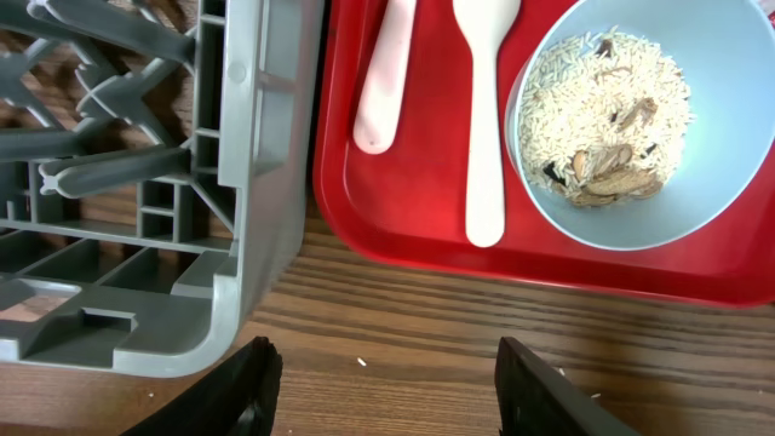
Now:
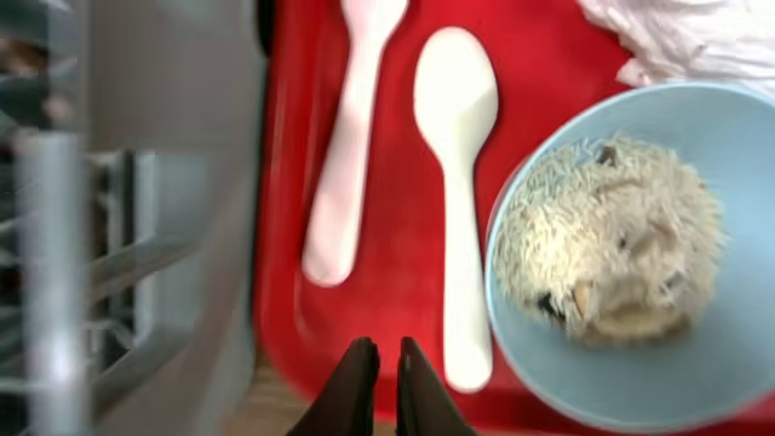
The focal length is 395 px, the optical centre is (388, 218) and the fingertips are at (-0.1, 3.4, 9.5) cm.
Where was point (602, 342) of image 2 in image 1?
[592, 200]
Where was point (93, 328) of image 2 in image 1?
[176, 184]
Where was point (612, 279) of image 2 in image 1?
[603, 148]
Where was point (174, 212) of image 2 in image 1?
[277, 60]
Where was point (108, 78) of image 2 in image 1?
out of view
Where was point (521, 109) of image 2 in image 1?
[538, 5]
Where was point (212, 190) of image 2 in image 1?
[300, 44]
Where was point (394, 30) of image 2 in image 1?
out of view
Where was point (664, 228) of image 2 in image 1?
[647, 106]
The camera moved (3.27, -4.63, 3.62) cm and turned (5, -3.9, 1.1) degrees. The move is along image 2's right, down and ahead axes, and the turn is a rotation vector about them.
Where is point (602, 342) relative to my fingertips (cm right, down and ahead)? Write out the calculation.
In image 1: (592, 200)
Lens distortion: small
With the camera's turn undone = (592, 200) rotated by (-5, 3.9, -1.1) degrees = (627, 230)
Shift in y = 230 - 342 = -112 px
Pixels from centre = 230 - 218 = 12 px
Depth = (focal length * move down - pixels from centre * move ahead) / shift = (395 * (-4.63) - 12 * 3.62) / (-112) = (-1828.85 - 43.44) / (-112) = -1872.29 / (-112) = 16.7 cm
Right of the camera = (x - centre x) * depth / focal length = (602 - 388) * 16.7 / 395 = 9.0 cm
Down from the camera = (y - centre y) * depth / focal length = (342 - 218) * 16.7 / 395 = 5.2 cm
From the fingertips = (right, down, depth) - fingertips = (9.0, 5.2, 16.7) - (-0.1, 3.4, 9.5) = (9.1, 1.8, 7.2) cm
Is that point where the fingertips would close? no
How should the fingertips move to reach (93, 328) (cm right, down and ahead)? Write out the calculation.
In image 1: (176, 184)
Lens distortion: small
With the camera's turn undone = (176, 184) rotated by (-5, 3.9, -1.1) degrees = (210, 223)
Shift in x = 210 - 93 = 117 px
Pixels from centre = 210 - 388 = -178 px
Depth = (focal length * move right - pixels from centre * move ahead) / shift = (395 * 3.27 - (-178) * 3.62) / 117 = (1291.65 - (-644.36)) / 117 = 1936.01 / 117 = 16.5 cm
Right of the camera: about -12.5 cm
Down from the camera: about 4.7 cm
From the fingertips = (right, down, depth) - fingertips = (-12.5, 4.7, 16.5) - (-0.1, 3.4, 9.5) = (-12.4, 1.3, 7.0) cm
Is that point where the fingertips would close? no
